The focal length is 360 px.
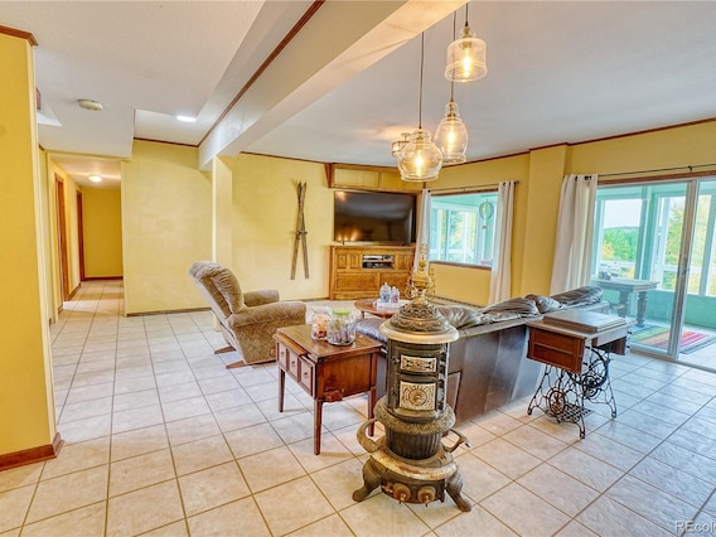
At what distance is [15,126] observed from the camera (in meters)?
1.81

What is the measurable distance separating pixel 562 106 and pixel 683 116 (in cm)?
131

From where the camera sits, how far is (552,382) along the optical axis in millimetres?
3172

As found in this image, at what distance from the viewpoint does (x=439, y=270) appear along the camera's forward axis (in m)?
7.10

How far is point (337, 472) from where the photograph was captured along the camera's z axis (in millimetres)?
2026

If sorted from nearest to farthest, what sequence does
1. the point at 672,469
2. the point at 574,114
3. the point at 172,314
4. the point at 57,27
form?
1. the point at 57,27
2. the point at 672,469
3. the point at 574,114
4. the point at 172,314

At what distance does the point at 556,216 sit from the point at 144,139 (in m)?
5.78

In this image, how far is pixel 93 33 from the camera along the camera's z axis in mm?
1805

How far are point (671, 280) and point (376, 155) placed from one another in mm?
4167

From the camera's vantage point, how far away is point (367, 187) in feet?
22.9

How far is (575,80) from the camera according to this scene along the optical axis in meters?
2.82

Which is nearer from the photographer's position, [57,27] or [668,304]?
[57,27]

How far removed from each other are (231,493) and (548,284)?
4.68m

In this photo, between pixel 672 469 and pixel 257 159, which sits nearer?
pixel 672 469

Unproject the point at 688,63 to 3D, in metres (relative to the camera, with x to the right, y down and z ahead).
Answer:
(2.28, -1.41, 2.52)

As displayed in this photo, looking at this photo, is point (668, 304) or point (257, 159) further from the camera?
point (257, 159)

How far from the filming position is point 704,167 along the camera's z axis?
3.73 m

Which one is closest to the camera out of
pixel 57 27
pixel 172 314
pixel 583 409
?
pixel 57 27

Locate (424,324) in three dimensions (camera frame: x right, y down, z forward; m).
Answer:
(0.31, 0.27, 1.73)

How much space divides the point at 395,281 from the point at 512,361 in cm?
450

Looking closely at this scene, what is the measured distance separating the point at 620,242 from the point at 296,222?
15.7 feet

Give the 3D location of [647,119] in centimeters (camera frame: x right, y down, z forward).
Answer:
(295, -152, 372)

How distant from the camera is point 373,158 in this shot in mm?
6118
